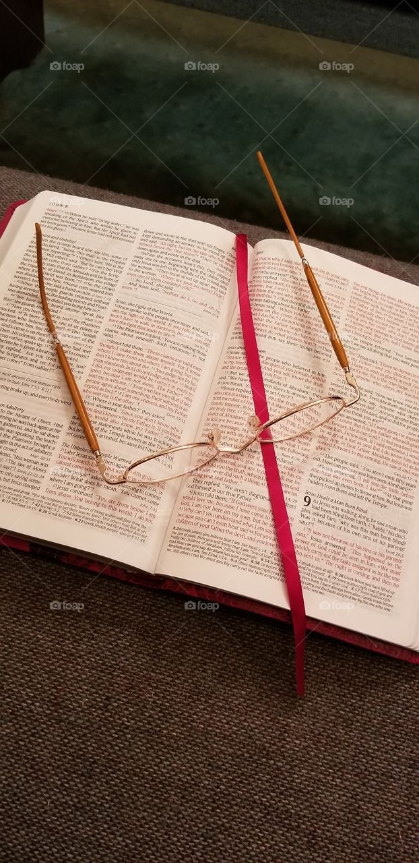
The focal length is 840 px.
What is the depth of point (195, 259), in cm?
45.8
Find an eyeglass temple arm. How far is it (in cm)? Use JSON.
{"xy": [63, 357], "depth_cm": 42.8}
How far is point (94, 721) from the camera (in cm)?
38.6
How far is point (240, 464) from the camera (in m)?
0.408
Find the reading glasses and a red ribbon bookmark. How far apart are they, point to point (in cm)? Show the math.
Reading glasses: at (211, 443), depth ≈ 40.5 cm
Red ribbon bookmark: at (270, 465), depth ≈ 40.6 cm
Gap in the image plane ≈ 3.0 cm
Depth gap = 40.6 - 40.5 = 0.1 cm
Distance = √(gap in the image plane² + depth gap²) = √(3.0² + 0.1²) = 3.0 cm
